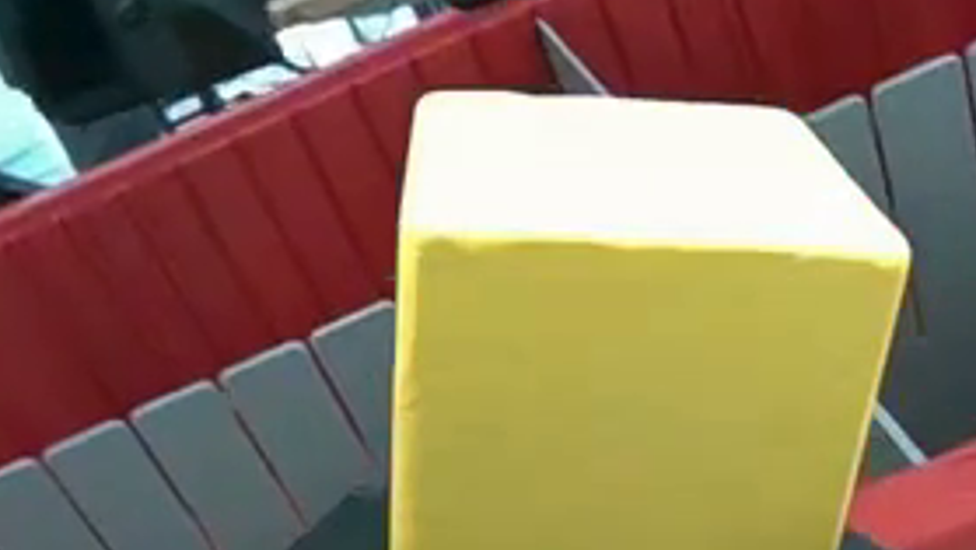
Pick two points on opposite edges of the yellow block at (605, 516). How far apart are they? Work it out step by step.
Physical span: about 3.2 cm
Opposite edges: (393, 505), (837, 529)
Apparent span = sqrt((837 - 393)^2 + (529 - 505)^2) = 445 px
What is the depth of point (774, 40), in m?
0.566
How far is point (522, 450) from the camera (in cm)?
7.9
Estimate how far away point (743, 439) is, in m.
0.079
